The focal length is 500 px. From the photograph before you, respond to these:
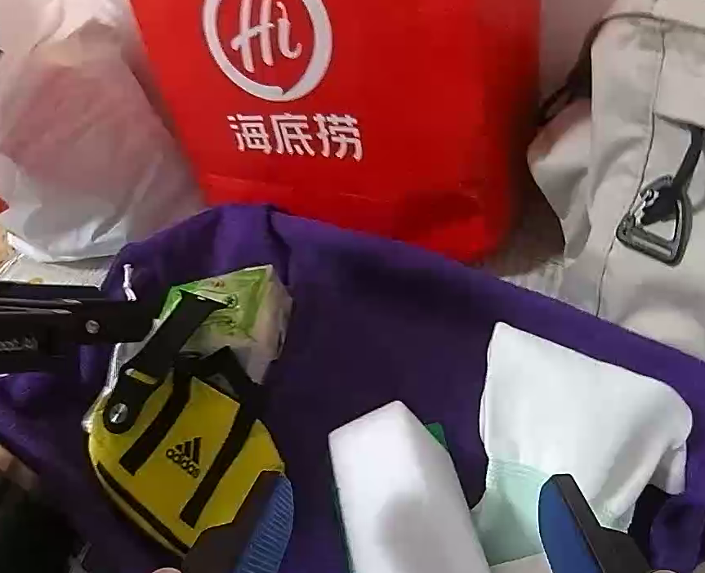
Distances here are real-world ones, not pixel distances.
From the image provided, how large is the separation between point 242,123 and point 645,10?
0.762 ft

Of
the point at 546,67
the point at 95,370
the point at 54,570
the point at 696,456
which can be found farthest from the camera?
the point at 546,67

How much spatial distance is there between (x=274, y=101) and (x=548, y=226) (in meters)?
0.19

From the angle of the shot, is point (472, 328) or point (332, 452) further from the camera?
point (472, 328)

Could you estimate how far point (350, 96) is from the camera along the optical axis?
245mm

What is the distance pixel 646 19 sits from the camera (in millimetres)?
180

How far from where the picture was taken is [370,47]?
221mm

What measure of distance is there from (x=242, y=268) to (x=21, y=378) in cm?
15.9

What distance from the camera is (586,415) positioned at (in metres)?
0.14

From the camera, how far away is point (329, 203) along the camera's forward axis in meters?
0.31

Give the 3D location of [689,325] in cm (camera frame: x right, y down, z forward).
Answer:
(15.1, 1.4, 19.0)

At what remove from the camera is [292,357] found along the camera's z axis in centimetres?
27.3

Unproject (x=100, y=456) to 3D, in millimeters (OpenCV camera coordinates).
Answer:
(-127, 78, 216)

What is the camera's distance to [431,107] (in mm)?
230

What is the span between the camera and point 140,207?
36.9 cm

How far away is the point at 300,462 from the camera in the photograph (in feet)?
0.74

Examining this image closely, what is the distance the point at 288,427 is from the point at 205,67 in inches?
8.48

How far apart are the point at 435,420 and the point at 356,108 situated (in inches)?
6.34

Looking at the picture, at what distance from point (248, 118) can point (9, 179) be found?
7.64 inches

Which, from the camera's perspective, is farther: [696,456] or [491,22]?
[491,22]

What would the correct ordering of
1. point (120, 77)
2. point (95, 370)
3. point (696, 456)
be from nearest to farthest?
point (696, 456) → point (95, 370) → point (120, 77)

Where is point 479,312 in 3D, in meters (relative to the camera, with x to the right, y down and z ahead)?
(0.065, 0.013, 0.251)

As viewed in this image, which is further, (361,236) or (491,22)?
(361,236)
